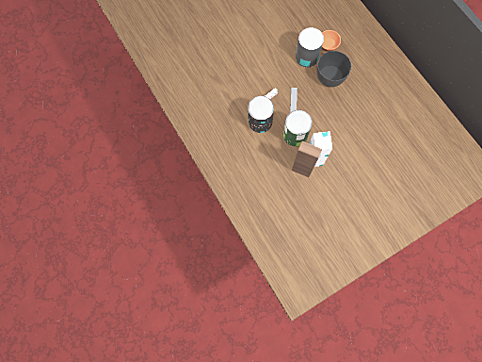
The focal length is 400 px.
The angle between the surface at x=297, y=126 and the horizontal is 2°.
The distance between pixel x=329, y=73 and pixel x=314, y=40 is 131 millimetres.
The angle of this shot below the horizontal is 75°.
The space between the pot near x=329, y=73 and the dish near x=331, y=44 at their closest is 30 millimetres.
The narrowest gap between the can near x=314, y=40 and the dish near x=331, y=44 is 12 millimetres.
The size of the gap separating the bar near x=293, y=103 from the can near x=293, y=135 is 24 millimetres.
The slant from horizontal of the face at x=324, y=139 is 0°.
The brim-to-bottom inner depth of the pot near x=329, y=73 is 64 millimetres.
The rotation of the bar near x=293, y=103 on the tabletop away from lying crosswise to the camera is 86°.
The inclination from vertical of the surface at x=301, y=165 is 0°.
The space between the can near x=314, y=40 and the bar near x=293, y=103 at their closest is 75 millimetres.
